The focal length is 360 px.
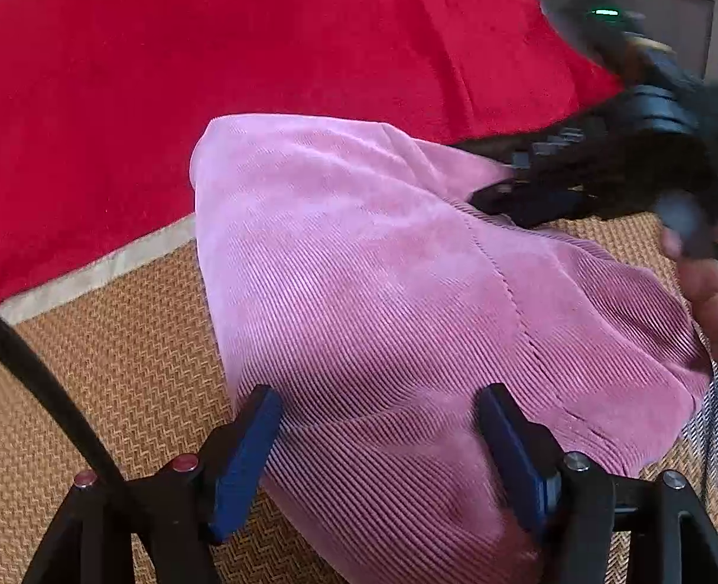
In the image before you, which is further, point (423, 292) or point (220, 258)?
point (220, 258)

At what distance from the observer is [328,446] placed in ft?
0.35

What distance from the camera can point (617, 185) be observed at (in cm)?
13.3

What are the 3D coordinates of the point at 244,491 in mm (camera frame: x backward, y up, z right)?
(-77, -49, -29)

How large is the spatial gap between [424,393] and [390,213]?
0.305ft

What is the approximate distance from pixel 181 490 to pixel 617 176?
0.635ft

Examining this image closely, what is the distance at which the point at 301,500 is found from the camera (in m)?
0.10

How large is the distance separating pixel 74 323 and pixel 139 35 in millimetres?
345

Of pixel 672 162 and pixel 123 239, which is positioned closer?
pixel 672 162

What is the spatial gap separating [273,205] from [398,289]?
0.08 m

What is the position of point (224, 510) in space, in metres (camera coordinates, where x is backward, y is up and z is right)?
(-0.065, -0.047, -0.030)

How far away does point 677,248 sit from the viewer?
12.1cm

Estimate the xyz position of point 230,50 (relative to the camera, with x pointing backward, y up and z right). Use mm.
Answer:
(-334, 280, -153)

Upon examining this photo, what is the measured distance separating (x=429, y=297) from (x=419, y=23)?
43.1cm

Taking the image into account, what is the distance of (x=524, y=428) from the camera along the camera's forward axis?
83 millimetres

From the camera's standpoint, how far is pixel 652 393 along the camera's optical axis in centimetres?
10.1

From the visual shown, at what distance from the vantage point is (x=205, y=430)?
0.17 metres

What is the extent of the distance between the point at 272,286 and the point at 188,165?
0.904 feet

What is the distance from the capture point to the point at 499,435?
8.9 centimetres

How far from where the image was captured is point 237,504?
7.1 cm

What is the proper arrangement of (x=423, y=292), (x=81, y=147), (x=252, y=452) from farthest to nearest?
(x=81, y=147) > (x=423, y=292) > (x=252, y=452)

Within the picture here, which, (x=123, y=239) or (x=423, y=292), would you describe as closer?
(x=423, y=292)

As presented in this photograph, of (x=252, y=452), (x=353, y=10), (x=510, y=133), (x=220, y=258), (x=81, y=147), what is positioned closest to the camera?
(x=252, y=452)
